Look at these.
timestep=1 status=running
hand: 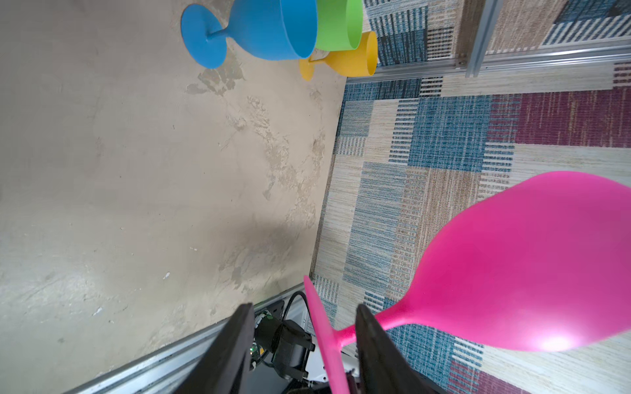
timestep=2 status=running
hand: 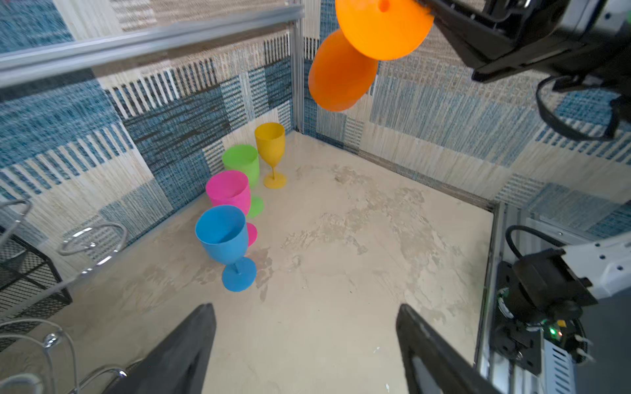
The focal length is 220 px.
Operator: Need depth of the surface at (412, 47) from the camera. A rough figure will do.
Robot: I'd estimate 0.17 meters.
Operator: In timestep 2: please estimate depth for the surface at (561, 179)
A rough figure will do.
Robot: Estimated at 0.53 meters.
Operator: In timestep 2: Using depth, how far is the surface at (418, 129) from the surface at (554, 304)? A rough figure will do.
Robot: The distance is about 0.48 meters.
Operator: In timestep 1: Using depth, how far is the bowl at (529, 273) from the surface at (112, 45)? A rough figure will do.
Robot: Straight line: 0.39 meters.
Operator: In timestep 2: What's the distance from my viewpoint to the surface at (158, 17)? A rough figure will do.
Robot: I'd say 0.44 meters.
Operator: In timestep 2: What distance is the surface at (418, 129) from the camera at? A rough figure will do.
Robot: Roughly 0.67 meters from the viewpoint.
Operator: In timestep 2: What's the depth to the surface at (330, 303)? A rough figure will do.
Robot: Looks like 0.45 meters.
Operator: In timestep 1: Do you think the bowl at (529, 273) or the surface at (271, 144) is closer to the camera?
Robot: Pretty sure it's the bowl at (529, 273).
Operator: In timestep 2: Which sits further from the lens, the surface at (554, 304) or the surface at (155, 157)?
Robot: Probably the surface at (155, 157).
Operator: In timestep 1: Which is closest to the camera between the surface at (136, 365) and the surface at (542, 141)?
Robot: The surface at (136, 365) is closest.
